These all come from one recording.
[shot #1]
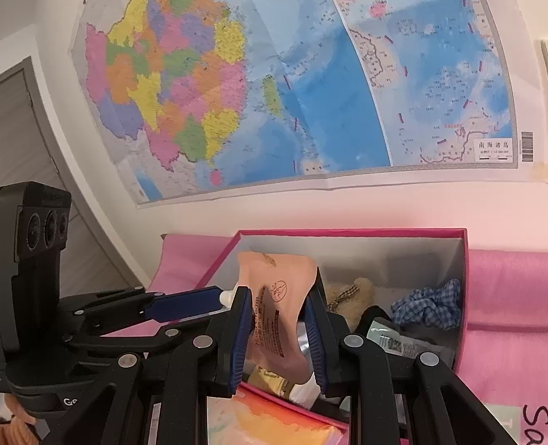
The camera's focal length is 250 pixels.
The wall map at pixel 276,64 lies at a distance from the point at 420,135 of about 16 centimetres.
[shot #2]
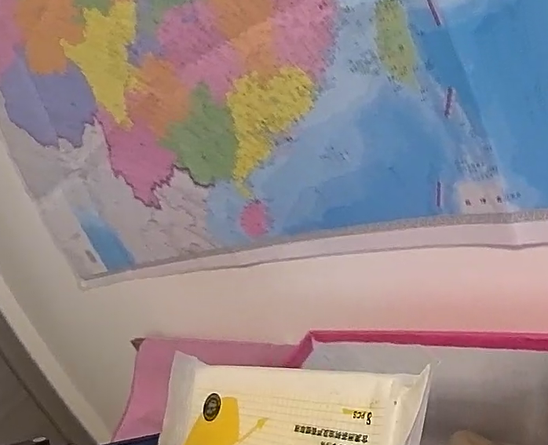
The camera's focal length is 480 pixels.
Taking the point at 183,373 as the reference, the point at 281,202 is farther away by 16 centimetres.
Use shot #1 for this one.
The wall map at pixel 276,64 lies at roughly 23 centimetres from the camera.
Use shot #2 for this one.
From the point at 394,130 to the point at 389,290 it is 12 centimetres.
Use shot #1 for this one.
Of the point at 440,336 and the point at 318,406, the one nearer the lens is the point at 318,406.
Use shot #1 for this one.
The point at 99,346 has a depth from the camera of 9 centimetres.
